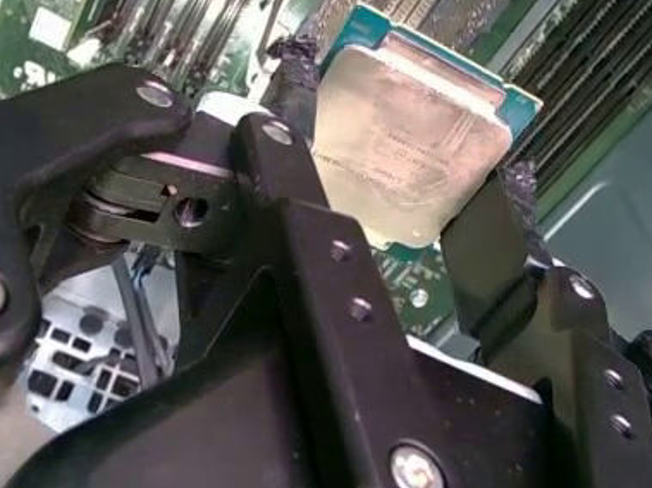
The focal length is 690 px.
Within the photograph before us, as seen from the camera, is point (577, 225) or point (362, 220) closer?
point (362, 220)

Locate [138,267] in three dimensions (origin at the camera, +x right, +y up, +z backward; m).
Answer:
(-0.072, -0.009, -0.265)

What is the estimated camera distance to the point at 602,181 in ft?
0.780

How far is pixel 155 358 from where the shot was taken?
24.7cm

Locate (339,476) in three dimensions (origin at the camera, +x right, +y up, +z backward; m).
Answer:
(0.001, -0.021, -0.062)

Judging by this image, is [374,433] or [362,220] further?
[362,220]

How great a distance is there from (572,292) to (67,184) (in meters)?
0.084

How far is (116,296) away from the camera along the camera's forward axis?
316 millimetres

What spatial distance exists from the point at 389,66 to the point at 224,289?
6.0 cm

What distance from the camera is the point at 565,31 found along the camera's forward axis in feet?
0.692

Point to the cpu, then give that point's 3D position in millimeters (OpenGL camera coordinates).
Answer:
(422, 121), at (20, 25, -139)

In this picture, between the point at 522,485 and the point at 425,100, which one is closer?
the point at 522,485

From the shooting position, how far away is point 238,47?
221 mm

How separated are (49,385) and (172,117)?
0.741ft

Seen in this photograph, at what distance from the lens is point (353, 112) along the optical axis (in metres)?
0.139

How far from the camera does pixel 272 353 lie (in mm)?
76

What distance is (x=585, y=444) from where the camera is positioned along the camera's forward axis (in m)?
0.080

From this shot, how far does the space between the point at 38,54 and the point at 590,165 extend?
19.6 cm
